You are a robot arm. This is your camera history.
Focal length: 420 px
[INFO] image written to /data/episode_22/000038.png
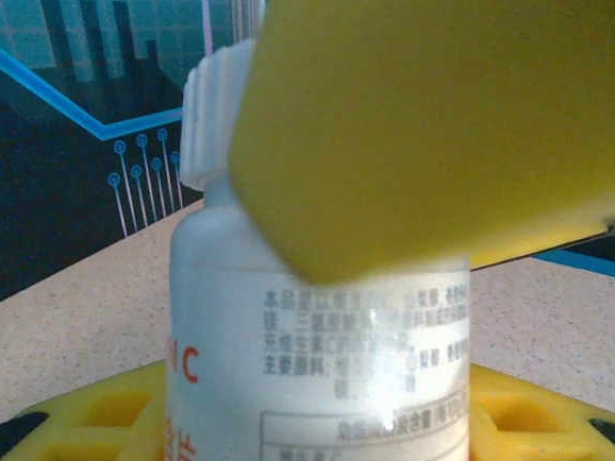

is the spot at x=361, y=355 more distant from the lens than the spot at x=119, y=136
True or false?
false

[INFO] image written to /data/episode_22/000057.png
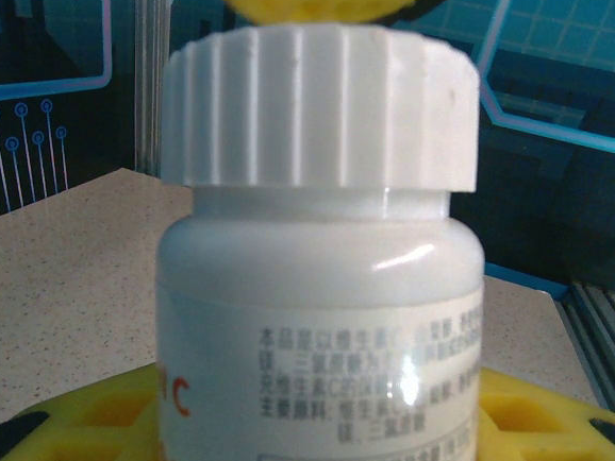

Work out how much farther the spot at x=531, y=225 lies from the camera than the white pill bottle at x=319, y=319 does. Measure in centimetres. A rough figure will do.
56 cm

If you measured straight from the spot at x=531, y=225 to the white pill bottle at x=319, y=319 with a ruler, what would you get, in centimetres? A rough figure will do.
65 cm

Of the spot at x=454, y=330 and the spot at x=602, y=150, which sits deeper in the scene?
the spot at x=602, y=150

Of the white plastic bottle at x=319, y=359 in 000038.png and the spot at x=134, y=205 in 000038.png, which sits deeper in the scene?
the spot at x=134, y=205 in 000038.png

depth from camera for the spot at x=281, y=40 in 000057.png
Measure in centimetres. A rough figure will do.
5 cm

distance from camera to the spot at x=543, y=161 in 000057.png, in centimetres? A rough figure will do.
57 cm

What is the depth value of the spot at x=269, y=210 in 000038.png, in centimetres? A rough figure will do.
5 cm

